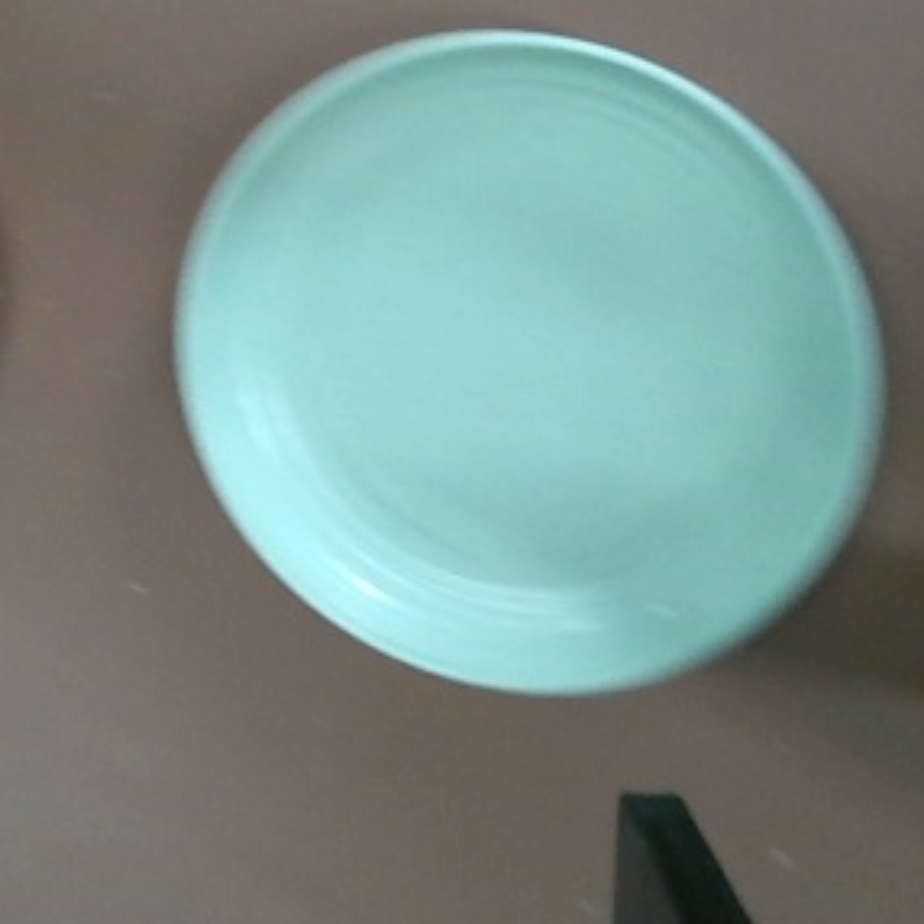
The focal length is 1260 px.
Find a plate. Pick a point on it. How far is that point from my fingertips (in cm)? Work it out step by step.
Where the fingertips would meet: at (262, 823), depth ≈ 16.4 cm
Plate: at (534, 347), depth ≈ 37.3 cm
Ahead = object depth - fingertip depth = 37.3 - 16.4 = 20.9 cm
Right of the fingertips ≈ 6.7 cm
Down from the fingertips ≈ -6.6 cm
Distance = sqrt(ahead^2 + right^2 + down^2) = sqrt(20.9^2 + 6.7^2 + (-6.6)^2) = 22.9 cm
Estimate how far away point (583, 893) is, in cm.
44.0
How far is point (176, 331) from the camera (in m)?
0.413
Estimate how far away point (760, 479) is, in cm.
35.8
